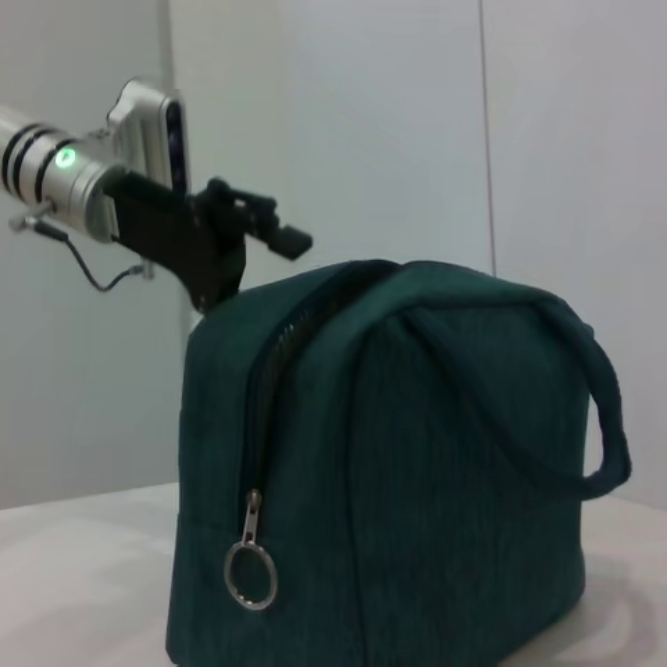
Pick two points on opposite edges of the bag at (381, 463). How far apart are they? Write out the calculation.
Physical size ≈ 21.4 cm
Edge pixels: (178, 463), (630, 463)
Size in pixels = 630 - 178 = 452 px
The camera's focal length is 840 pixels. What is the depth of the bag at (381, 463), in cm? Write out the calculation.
Distance = focal length * physical size / size in pixels = 840 * 21.4 / 452 = 39.8 cm
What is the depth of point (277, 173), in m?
1.041
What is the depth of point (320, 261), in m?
0.973
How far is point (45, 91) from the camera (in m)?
1.301
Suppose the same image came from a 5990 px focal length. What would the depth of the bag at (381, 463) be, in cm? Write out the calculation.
Distance = focal length * physical size / size in pixels = 5990 * 21.4 / 452 = 283.6 cm
